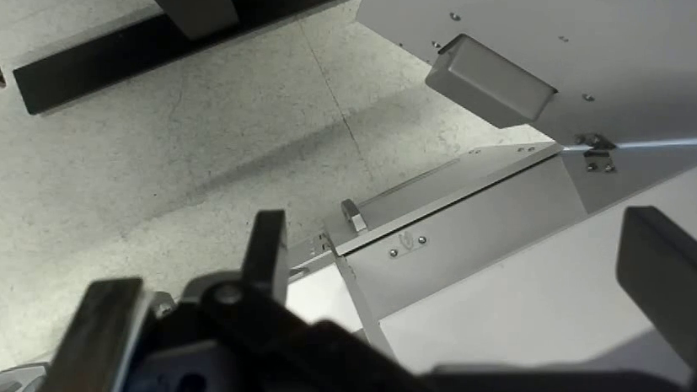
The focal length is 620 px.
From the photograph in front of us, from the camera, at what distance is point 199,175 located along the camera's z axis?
981 mm

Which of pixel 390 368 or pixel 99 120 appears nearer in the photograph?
pixel 390 368

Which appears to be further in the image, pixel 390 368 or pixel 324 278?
pixel 324 278

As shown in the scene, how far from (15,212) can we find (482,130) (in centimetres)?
75.3

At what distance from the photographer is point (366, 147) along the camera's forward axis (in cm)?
100.1

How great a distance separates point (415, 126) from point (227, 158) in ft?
1.010

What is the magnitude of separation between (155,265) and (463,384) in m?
0.949

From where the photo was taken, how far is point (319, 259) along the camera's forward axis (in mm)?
558

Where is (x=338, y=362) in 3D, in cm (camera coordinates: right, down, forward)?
(-0.1, 2.4, 9.0)

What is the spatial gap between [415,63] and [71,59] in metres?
0.543

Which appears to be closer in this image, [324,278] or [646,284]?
[646,284]

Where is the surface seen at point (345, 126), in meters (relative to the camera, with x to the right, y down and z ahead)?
(-0.004, -0.113, 0.997)

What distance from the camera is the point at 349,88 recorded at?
996mm

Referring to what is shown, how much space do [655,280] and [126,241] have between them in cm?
93.1

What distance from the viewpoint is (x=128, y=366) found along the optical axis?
0.319 ft

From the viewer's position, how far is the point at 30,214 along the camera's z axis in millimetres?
964

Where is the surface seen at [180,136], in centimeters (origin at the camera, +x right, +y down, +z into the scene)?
(-26.6, -9.4, 97.7)

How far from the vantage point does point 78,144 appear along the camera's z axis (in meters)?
0.966

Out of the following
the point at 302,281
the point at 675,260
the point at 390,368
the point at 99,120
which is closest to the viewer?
the point at 390,368

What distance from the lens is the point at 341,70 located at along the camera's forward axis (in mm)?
994

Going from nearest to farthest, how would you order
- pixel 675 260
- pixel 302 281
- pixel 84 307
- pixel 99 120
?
pixel 84 307, pixel 675 260, pixel 302 281, pixel 99 120

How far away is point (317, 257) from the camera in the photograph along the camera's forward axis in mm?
571
